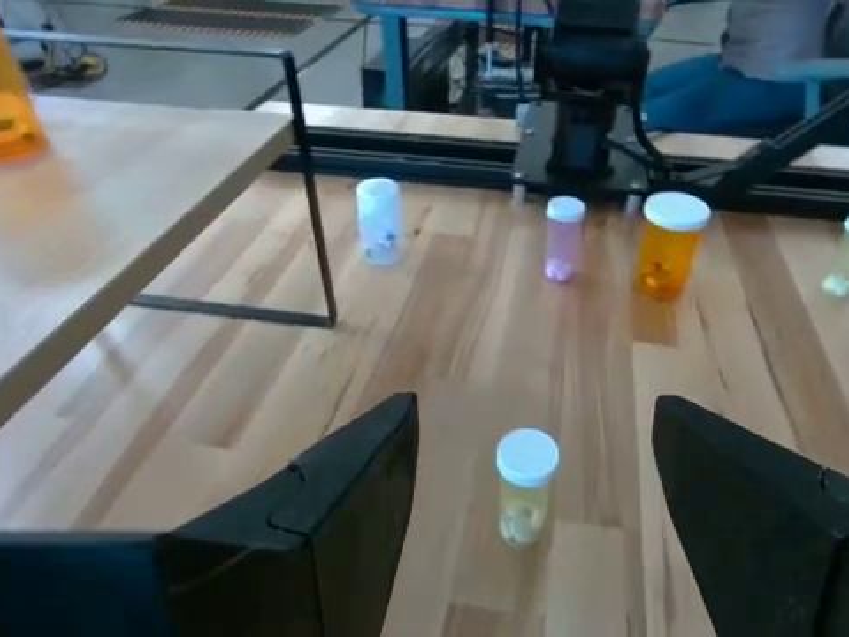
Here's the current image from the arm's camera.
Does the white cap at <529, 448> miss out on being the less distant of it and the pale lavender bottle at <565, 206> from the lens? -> No.
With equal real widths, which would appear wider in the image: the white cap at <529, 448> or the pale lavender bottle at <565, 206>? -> The white cap.
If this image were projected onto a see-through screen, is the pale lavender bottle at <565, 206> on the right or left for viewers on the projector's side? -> Right.
